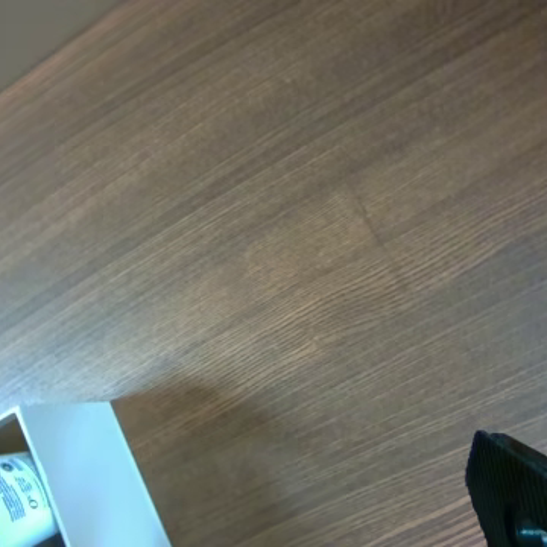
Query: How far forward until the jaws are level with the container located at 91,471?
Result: 161 millimeters
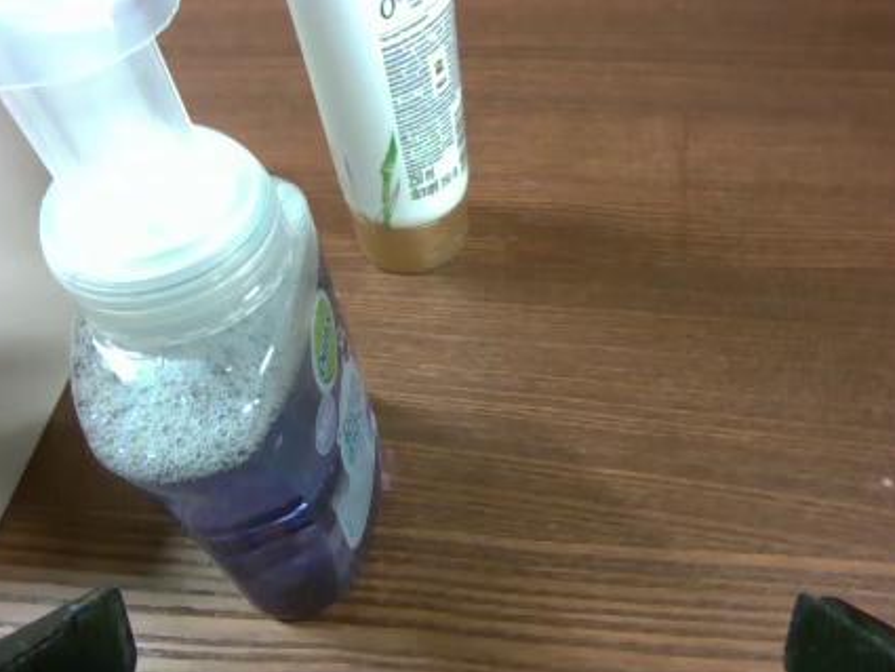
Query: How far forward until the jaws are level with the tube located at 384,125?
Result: 166 millimeters
